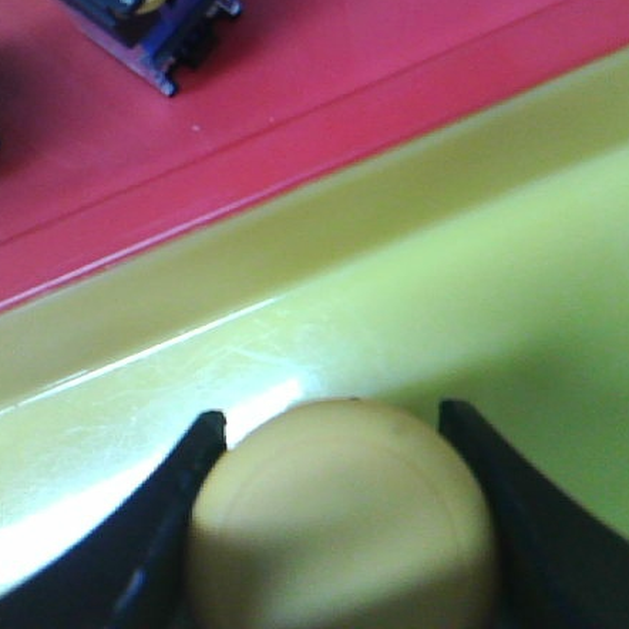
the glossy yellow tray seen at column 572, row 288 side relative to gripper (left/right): right
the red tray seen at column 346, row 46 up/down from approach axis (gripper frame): 6.2 centimetres up
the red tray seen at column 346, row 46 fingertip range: 10.8 centimetres
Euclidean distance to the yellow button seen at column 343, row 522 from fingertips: 3.5 centimetres
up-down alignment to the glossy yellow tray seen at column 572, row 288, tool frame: 1.1 centimetres up
